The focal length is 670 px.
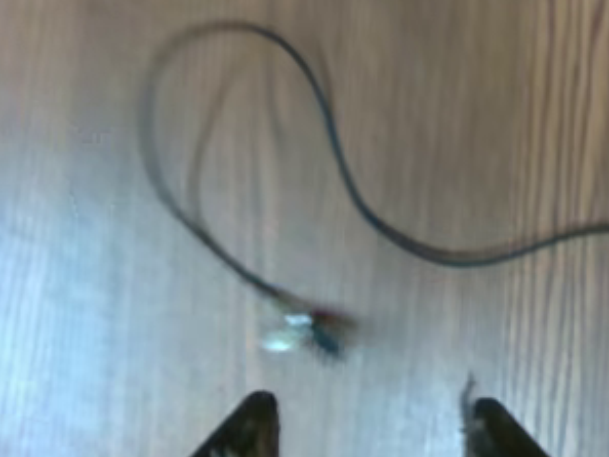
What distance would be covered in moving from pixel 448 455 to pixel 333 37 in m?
0.225

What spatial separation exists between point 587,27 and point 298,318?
0.213 metres

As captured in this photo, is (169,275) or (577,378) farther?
(169,275)

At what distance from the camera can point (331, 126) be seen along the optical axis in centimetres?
35.0

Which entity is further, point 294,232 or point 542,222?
point 294,232

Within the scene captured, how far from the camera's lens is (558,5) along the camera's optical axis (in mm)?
329

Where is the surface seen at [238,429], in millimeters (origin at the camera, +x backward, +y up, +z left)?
(-82, -24, 8)

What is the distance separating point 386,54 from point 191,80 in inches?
4.15

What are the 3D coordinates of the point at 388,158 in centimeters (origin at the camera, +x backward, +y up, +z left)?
(-34.5, 3.7, -4.4)

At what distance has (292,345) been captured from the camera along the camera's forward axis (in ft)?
1.162

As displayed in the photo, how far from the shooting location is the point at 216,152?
361mm

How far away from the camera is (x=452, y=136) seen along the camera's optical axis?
33.9 cm

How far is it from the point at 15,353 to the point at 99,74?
0.157m

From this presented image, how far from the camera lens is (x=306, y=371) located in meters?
0.353

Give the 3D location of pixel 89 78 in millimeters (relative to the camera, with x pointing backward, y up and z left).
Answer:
(-373, 82, 116)

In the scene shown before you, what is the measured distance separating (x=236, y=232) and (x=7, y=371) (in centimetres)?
14.6

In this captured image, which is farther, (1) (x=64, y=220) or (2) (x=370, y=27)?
(1) (x=64, y=220)

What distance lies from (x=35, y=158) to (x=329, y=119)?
16.2cm

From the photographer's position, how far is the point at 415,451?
343mm

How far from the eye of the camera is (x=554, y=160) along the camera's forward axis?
32.9 centimetres

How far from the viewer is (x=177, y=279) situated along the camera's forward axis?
1.196 ft
